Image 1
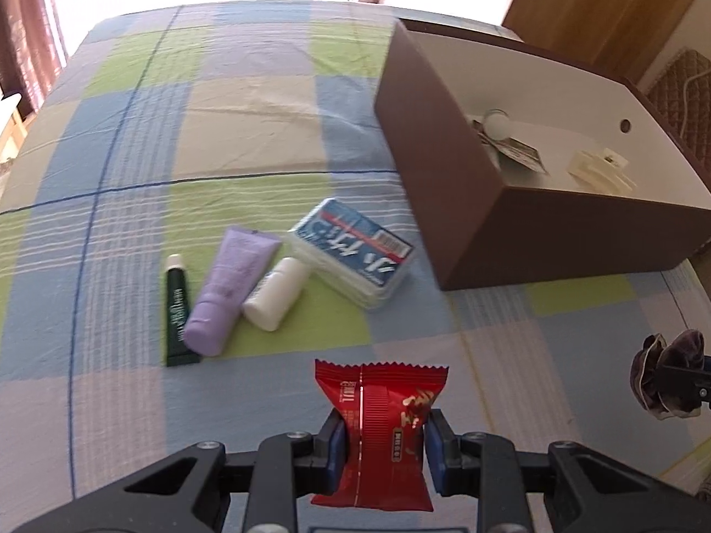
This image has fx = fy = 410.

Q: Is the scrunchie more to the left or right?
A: right
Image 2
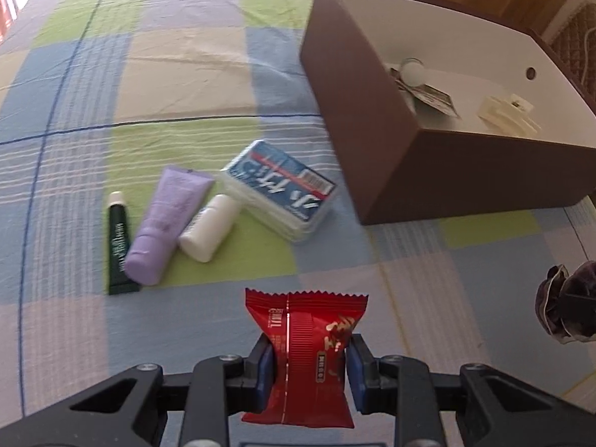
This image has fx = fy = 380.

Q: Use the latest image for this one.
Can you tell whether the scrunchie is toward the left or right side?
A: right
